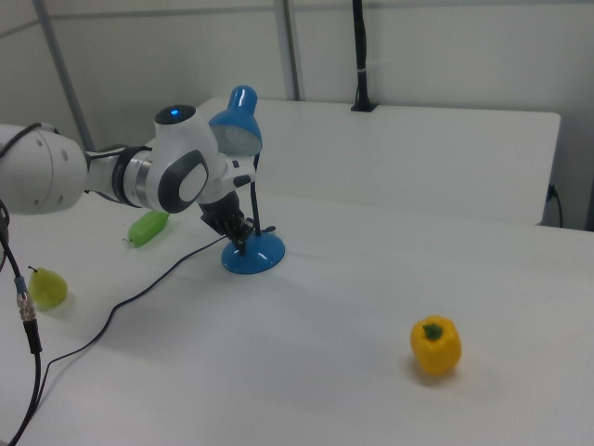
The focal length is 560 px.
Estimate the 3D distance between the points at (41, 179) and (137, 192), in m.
0.24
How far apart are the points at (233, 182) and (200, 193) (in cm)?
6.3
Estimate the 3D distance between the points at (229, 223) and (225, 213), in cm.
4.4
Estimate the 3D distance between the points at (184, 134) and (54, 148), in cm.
25.3
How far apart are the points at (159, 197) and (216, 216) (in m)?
0.18
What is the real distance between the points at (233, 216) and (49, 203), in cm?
42.2
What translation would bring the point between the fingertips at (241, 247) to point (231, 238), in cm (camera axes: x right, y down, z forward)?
-1.7, -2.1, -3.6
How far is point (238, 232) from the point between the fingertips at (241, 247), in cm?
5.1
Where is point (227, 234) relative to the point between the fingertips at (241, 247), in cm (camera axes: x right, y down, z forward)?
-2.4, -2.8, -4.2
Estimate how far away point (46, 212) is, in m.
0.71
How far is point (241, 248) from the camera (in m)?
1.17
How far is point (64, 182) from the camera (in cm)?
69.8
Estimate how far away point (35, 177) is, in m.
0.66
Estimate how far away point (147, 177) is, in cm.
89.1
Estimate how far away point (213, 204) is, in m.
1.04
